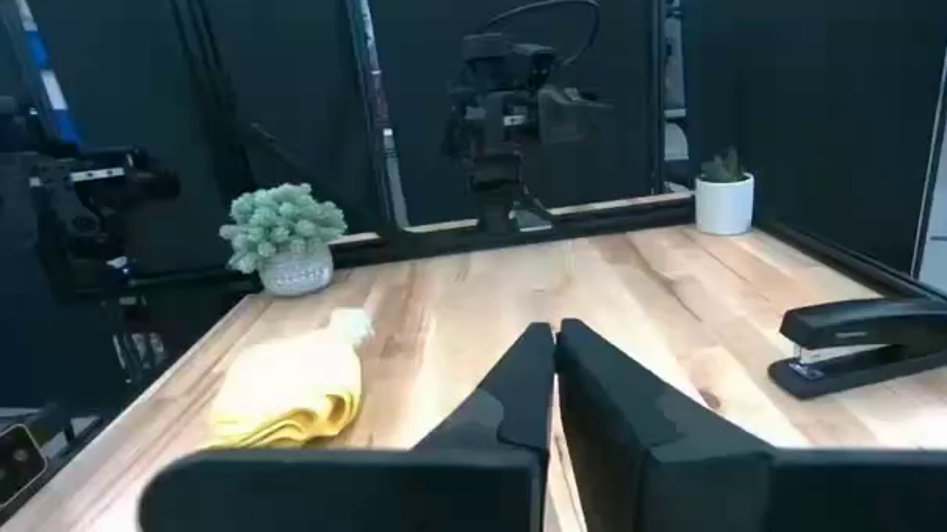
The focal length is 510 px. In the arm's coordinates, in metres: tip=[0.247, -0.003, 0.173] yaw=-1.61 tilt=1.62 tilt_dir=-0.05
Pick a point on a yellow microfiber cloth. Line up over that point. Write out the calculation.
Yellow microfiber cloth: at (290, 393)
Spot straight below the gripper: below the image
Error right in the image ≈ -0.191 m
Error up in the image ≈ 0.236 m
Image right, in the arm's axes = (cos(yaw), sin(yaw)) = (cos(-1.61), sin(-1.61)) = (-0.039, -0.999)
Image up, in the arm's axes = (-sin(yaw), cos(yaw)) = (0.999, -0.039)
Move = error right * image right + error up * image up = -0.191 * (-0.039, -0.999) + 0.236 * (0.999, -0.039) = (0.243, 0.182) m
Target = tip + move = (0.247, -0.003) + (0.243, 0.182) = (0.490, 0.179) m
Distance to move = sqrt(0.243^2 + 0.182^2) = 0.304 m
Lined up before the move (within 0.02 m)? 0.304 >= 0.02, so no
